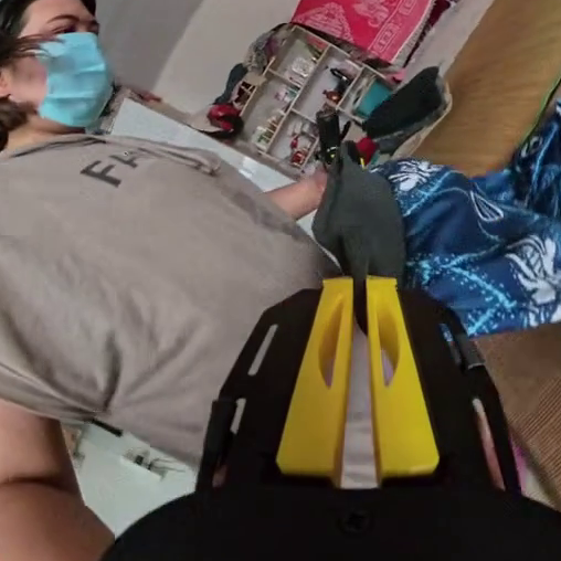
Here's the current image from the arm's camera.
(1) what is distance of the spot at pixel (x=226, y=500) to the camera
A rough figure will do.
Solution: Close to 2in.
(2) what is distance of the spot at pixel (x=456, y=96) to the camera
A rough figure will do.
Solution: Close to 30in.
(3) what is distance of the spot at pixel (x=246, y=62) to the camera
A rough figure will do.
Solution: Close to 84in.
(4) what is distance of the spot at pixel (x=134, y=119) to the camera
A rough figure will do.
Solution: Close to 82in.
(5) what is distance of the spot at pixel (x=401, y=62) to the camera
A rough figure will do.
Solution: Close to 66in.
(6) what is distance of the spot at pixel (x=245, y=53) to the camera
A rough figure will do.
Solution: Close to 88in.
